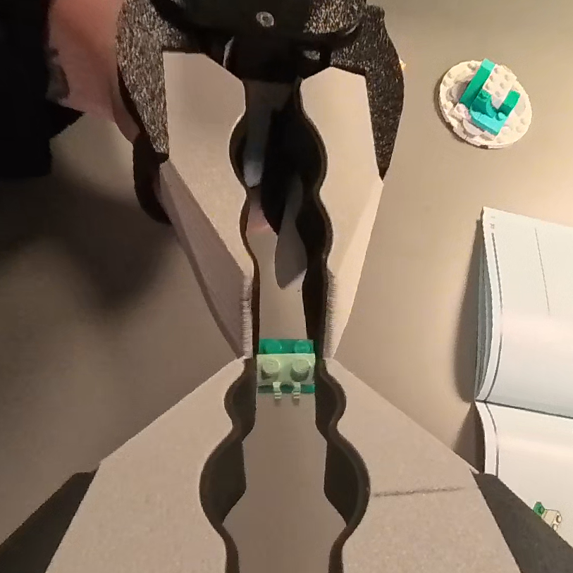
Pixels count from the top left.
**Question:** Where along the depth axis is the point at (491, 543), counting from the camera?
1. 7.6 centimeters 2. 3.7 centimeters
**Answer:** 1.

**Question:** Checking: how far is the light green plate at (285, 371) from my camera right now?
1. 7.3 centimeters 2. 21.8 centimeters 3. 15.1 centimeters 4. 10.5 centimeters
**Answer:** 3.

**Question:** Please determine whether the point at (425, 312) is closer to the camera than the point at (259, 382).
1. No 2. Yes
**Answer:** 1.

